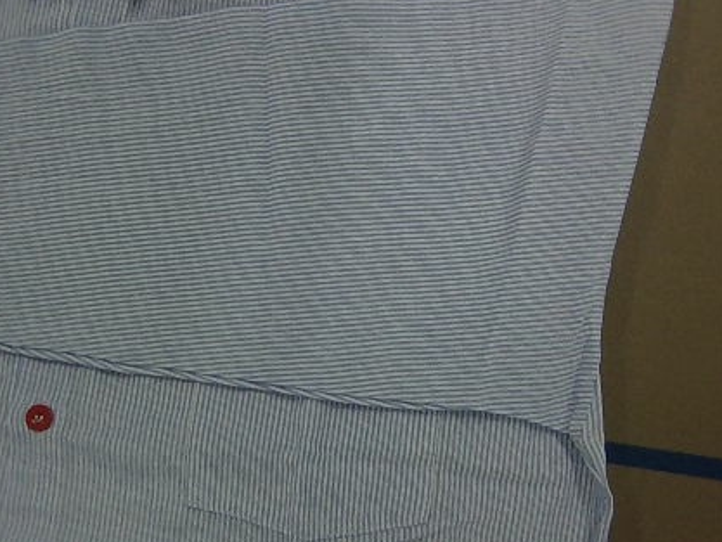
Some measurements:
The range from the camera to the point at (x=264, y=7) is 38.4 cm.
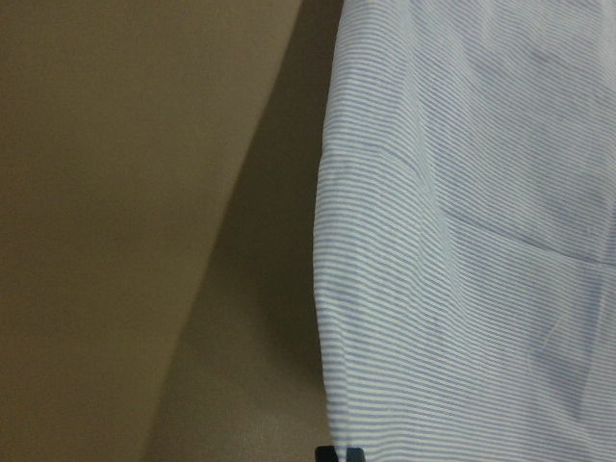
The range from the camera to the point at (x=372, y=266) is 19.9 cm.
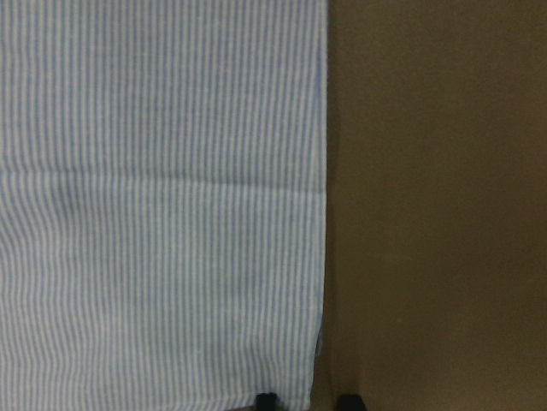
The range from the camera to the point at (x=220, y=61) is 13.2 cm.
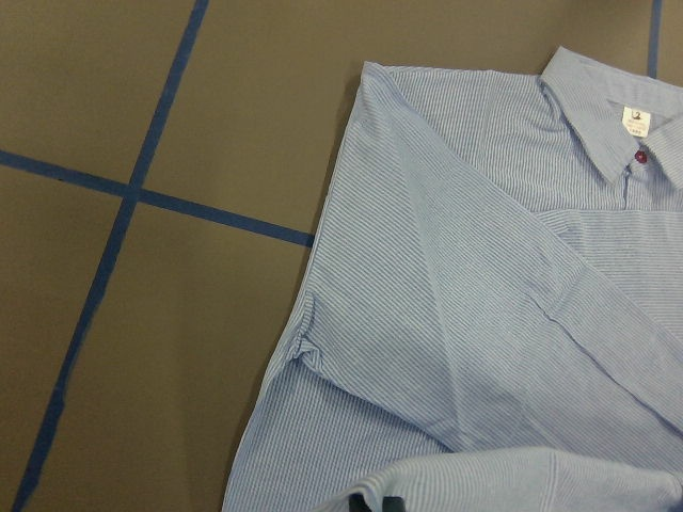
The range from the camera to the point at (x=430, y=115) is 40.6 cm.
